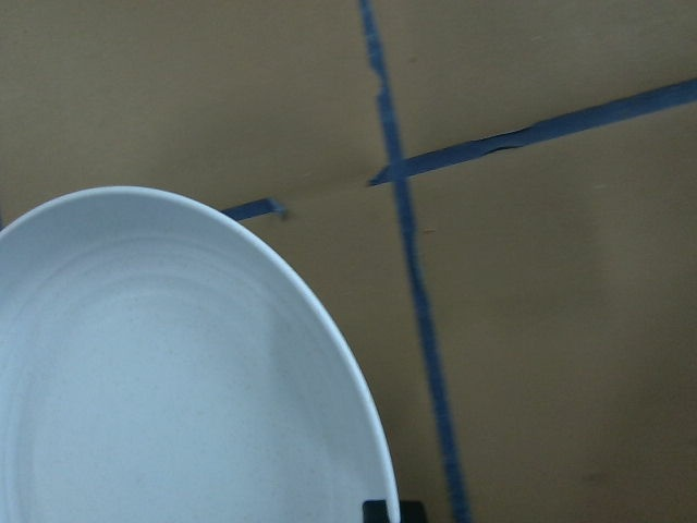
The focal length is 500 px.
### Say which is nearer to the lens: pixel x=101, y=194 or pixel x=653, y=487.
Pixel x=101, y=194

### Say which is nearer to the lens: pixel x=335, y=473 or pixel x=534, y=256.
Pixel x=335, y=473

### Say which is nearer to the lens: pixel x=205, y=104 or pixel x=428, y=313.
Pixel x=428, y=313

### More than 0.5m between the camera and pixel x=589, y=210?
Nope

